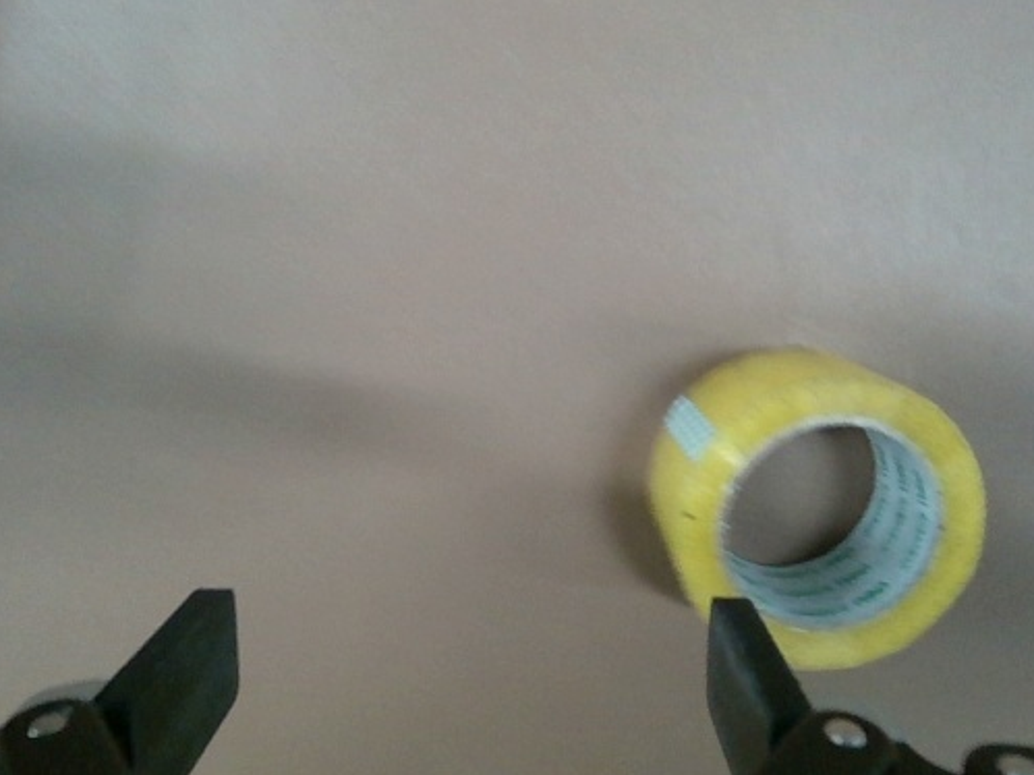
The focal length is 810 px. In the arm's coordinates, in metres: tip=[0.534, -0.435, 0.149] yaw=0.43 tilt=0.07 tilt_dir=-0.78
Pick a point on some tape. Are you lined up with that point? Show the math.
Tape: pixel (842, 608)
Where the gripper would land: (489, 434)
Error right in the image ≈ 0.129 m
Error up in the image ≈ -0.058 m
Image right, in the arm's axes = (cos(yaw), sin(yaw)) = (cos(0.43), sin(0.43)) = (0.909, 0.417)
Image up, in the arm's axes = (-sin(yaw), cos(yaw)) = (-0.417, 0.909)
Move = error right × image right + error up × image up = 0.129 × (0.909, 0.417) + (-0.058) × (-0.417, 0.909) = (0.141, 0.001) m
Goal = tip + move = (0.534, -0.435) + (0.141, 0.001) = (0.675, -0.434) m
Distance to move = √(0.141² + 0.001²) = 0.141 m
Lined up (within 0.02 m)? 0.141 ≥ 0.02, so no
